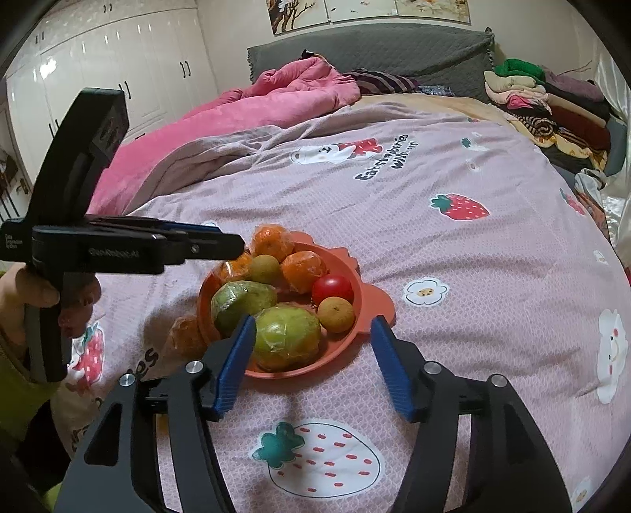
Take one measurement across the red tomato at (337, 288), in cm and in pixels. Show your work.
True size ~ 3.2 cm
Edge pixels: (311, 290), (352, 287)
Apparent size = sqrt((352 - 311)**2 + (290 - 287)**2) = 41 px
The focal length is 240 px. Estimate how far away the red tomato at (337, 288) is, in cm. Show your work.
Depth = focal length * true size / apparent size = 240 * 3.2 / 41 = 18.7 cm
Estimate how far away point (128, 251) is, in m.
0.086
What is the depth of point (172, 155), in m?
0.382
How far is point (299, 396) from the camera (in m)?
0.137
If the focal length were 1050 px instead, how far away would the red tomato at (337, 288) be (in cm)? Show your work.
Depth = focal length * true size / apparent size = 1050 * 3.2 / 41 = 82.0 cm
